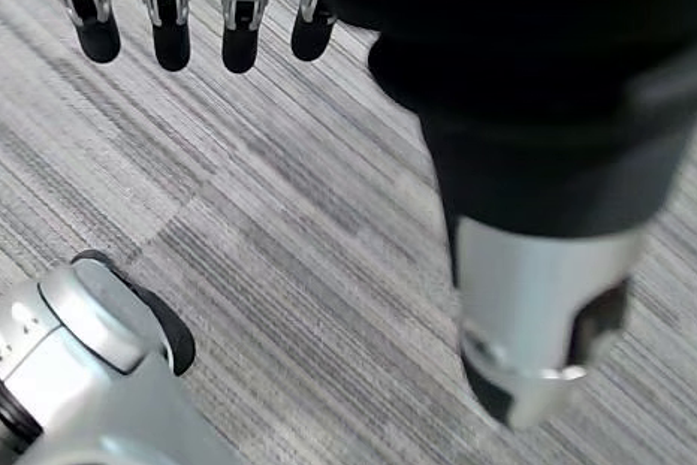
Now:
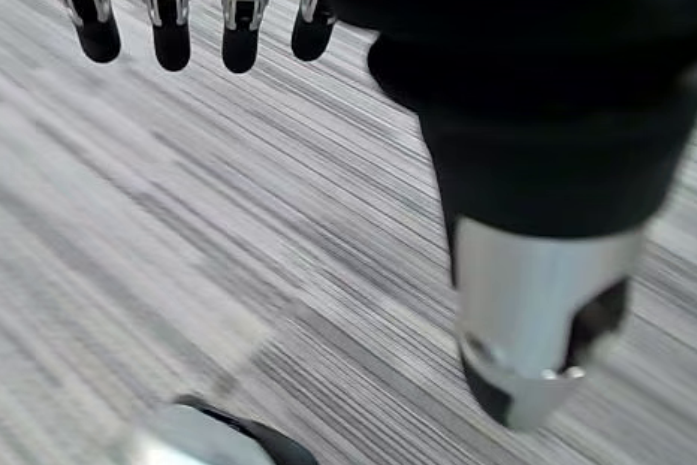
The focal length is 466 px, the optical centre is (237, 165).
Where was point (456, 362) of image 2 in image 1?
[343, 249]
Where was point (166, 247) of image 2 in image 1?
[82, 118]
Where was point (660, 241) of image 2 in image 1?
hidden
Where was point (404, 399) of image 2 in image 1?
[291, 276]
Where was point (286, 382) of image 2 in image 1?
[187, 254]
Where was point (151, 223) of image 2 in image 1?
[68, 92]
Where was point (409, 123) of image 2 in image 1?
hidden
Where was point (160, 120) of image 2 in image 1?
out of view
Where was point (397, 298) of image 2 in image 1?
[301, 188]
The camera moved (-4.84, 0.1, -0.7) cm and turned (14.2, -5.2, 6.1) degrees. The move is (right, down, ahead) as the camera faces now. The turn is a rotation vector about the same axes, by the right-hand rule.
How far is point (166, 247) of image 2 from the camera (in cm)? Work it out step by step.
In image 1: (82, 118)
Lens distortion: small
Corrected for the turn = (82, 118) rotated by (-14.2, 5.2, -6.1) degrees = (129, 248)
Shift in x = 129 - 166 = -37 px
Pixels from centre = 129 - 237 = -108 px
Depth = (focal length * move right - pixels from centre * move ahead) / shift = (466 * (-4.84) - (-108) * (-0.7)) / (-37) = (-2255.44 - 75.6) / (-37) = -2331.04 / (-37) = 63.0 cm
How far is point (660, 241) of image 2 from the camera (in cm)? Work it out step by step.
In image 1: hidden, so can't triangulate
Depth by eye ~ 58.5 cm
